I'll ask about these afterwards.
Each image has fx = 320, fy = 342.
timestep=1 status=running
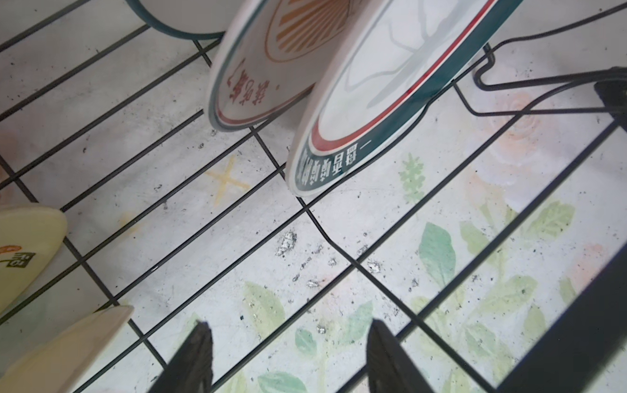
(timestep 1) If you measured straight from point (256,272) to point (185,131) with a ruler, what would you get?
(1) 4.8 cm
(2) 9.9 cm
2
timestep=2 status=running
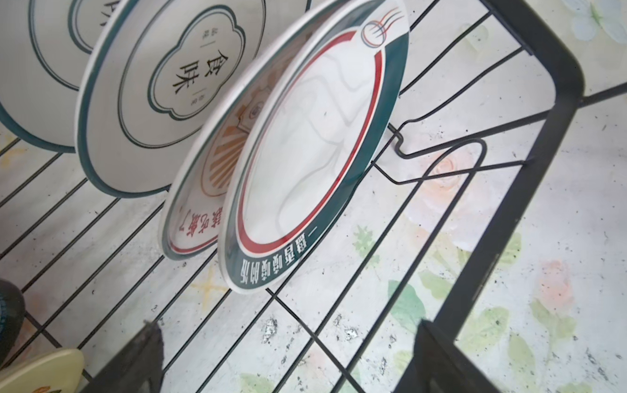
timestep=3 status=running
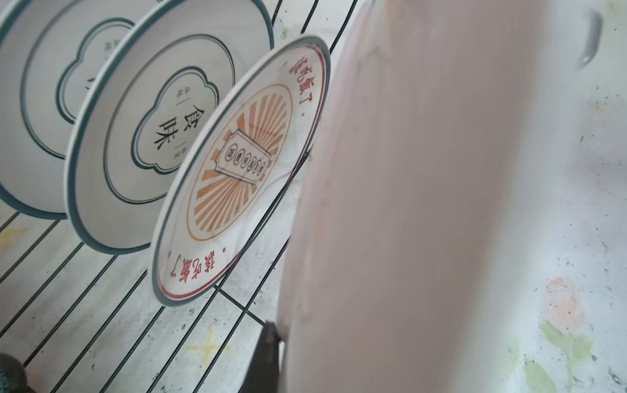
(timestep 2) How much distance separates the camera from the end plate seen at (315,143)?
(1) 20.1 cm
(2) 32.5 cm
1
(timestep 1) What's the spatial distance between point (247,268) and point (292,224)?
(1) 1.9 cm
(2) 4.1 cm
2
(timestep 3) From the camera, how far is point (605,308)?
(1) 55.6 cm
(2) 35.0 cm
2
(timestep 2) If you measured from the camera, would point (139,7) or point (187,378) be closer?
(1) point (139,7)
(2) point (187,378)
1
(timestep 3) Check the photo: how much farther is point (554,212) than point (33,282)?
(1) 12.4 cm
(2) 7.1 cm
1
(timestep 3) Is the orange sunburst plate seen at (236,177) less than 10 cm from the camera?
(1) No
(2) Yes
1
